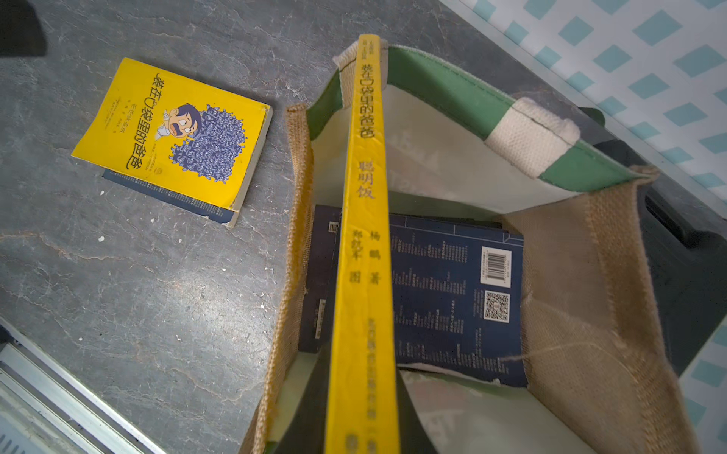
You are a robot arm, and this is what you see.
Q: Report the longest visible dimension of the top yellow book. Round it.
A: 0.21 m
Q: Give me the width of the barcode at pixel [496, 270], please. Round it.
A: 0.03 m
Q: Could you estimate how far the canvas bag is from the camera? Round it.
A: 0.19 m
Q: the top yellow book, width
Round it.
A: 0.14 m
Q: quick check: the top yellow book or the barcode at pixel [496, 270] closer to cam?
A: the barcode
